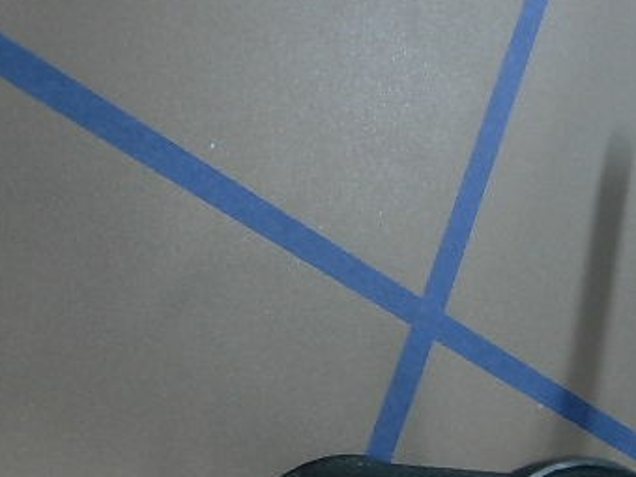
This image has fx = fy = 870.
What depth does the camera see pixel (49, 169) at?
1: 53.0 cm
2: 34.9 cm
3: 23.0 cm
3
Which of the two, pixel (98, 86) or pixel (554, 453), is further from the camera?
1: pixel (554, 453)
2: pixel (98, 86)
1
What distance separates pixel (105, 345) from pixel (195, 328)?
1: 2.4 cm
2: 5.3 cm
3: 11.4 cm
1
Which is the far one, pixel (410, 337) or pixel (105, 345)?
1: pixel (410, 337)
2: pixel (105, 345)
1
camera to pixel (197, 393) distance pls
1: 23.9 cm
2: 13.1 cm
1
